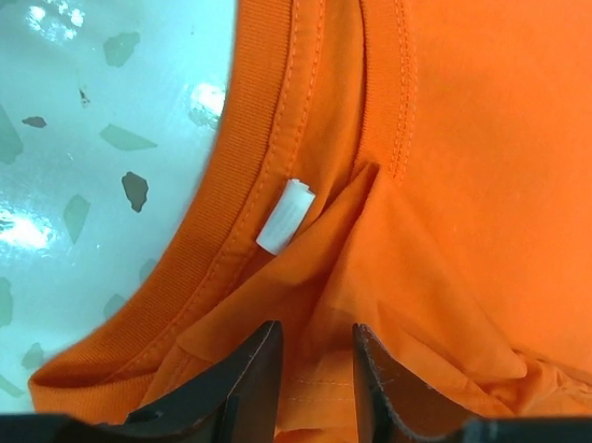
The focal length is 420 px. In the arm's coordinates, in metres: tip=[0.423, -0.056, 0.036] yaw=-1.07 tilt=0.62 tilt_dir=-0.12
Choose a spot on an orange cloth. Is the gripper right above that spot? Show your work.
Orange cloth: pixel (481, 145)
Spot straight below the gripper: (312, 325)
Error right in the picture ≈ 0.084 m
Error up in the picture ≈ 0.060 m
Picture right, in the arm's axes = (cos(yaw), sin(yaw)) = (cos(-1.07), sin(-1.07)) = (0.480, -0.877)
Picture up, in the arm's axes = (-sin(yaw), cos(yaw)) = (0.877, 0.480)
Move = error right × picture right + error up × picture up = 0.084 × (0.480, -0.877) + 0.060 × (0.877, 0.480) = (0.093, -0.045) m
Goal = tip + move = (0.423, -0.056) + (0.093, -0.045) = (0.516, -0.101) m
Length of the move = √(0.093² + (-0.045)²) = 0.103 m
Lined up (within 0.02 m)? 0.103 ≥ 0.02, so no
